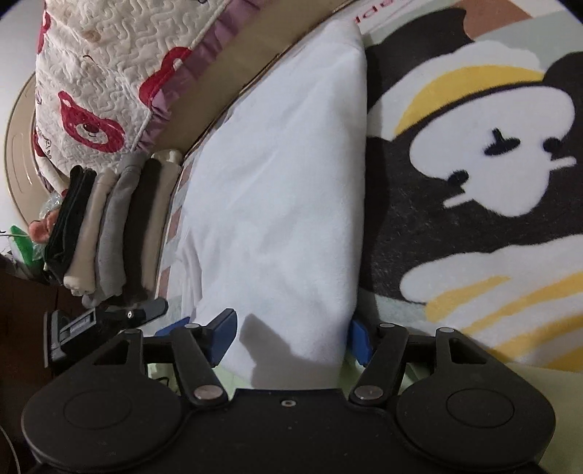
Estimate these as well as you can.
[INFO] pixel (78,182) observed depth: 45.3 centimeters.
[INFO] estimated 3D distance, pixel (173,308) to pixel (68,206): 33.5 centimeters.
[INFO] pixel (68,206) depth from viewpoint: 43.0 centimeters.
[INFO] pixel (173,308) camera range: 41.8 centimeters.
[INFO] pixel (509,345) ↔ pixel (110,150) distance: 89.3 centimeters.
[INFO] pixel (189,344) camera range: 8.0 centimeters.
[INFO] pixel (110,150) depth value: 63.0 centimeters.
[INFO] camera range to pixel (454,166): 12.6 centimeters.
